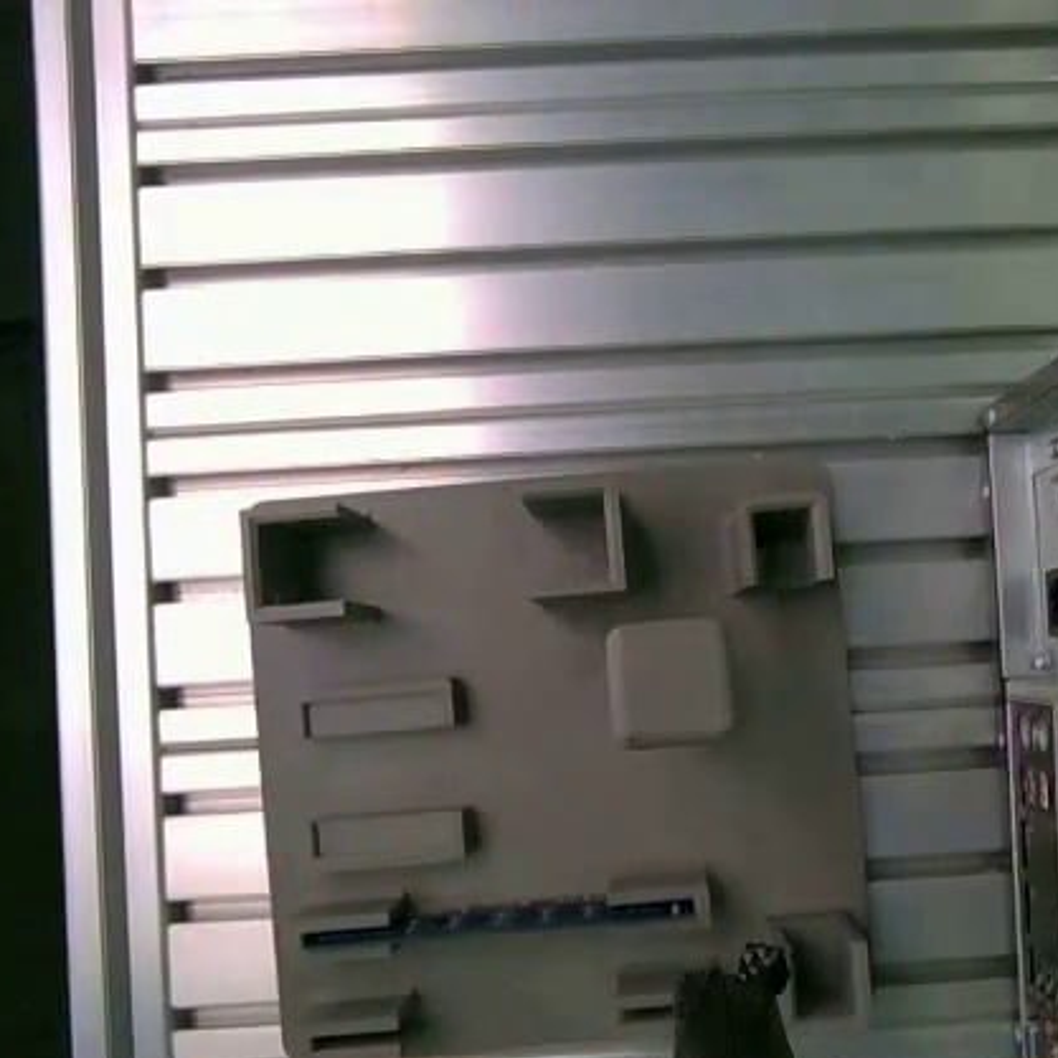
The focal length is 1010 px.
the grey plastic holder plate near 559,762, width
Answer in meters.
0.216 m

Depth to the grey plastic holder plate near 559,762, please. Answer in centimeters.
36.8 cm

